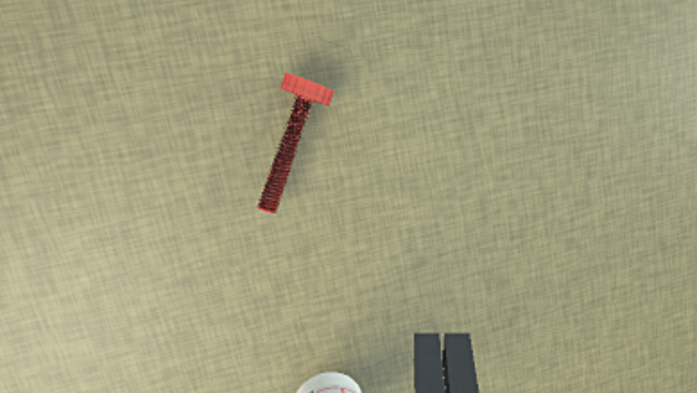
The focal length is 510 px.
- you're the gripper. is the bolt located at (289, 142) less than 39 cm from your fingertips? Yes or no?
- Yes
